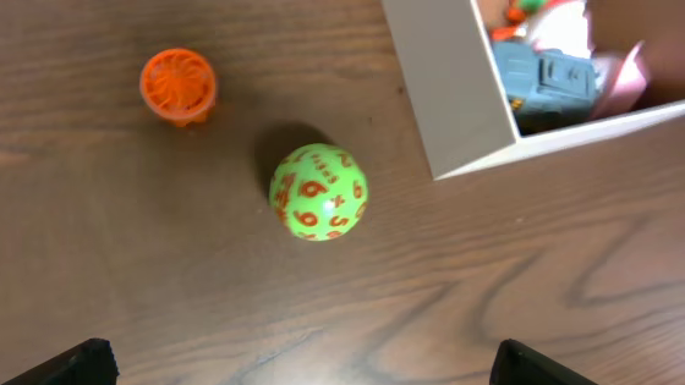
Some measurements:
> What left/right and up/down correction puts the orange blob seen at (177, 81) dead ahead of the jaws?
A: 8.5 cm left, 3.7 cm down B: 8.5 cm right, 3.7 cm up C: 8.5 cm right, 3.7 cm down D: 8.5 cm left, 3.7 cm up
D
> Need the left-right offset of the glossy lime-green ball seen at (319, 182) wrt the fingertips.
1.4 cm right
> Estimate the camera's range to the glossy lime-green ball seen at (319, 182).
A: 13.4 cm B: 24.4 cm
B
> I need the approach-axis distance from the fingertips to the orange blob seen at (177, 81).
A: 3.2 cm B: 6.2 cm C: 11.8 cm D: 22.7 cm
D
